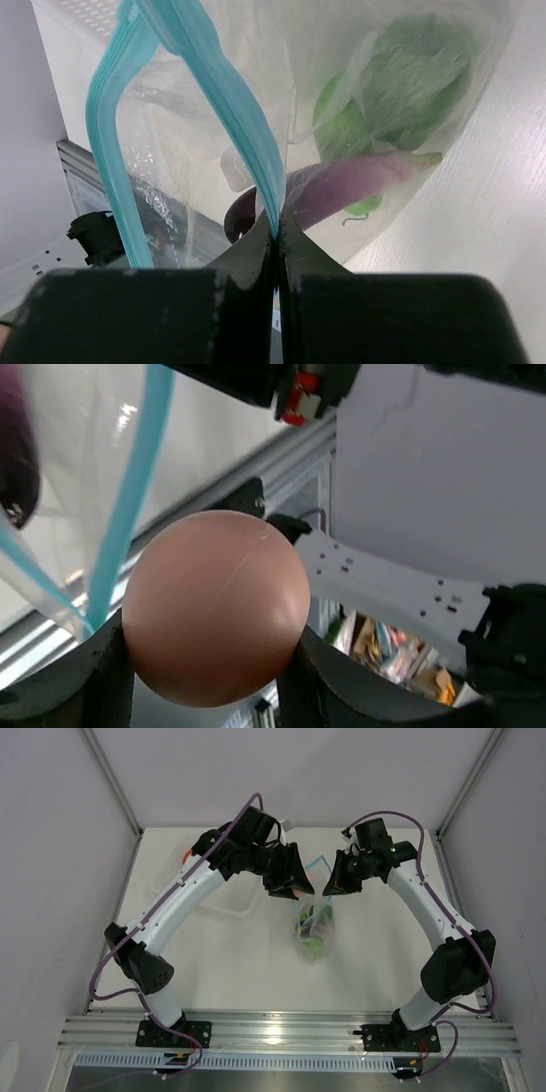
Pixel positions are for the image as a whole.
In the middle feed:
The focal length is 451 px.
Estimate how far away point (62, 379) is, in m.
0.384
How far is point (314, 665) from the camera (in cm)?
10.5
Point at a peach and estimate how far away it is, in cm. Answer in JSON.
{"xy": [215, 608], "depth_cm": 11.4}
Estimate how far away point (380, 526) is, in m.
0.811
